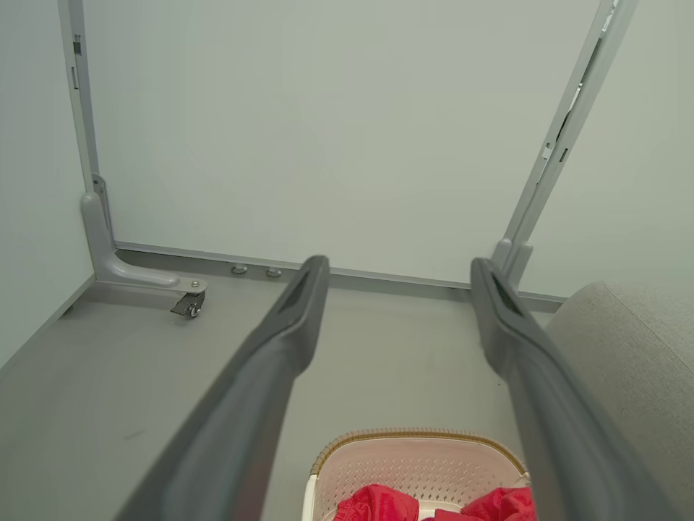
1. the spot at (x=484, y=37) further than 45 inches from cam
No
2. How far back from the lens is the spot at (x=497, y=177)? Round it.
Close to 82 centimetres.
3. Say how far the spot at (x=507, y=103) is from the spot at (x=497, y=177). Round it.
Estimated: 17 centimetres.
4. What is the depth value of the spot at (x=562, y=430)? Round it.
Roughly 6 centimetres from the viewpoint.
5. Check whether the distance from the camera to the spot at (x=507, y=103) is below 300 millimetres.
No
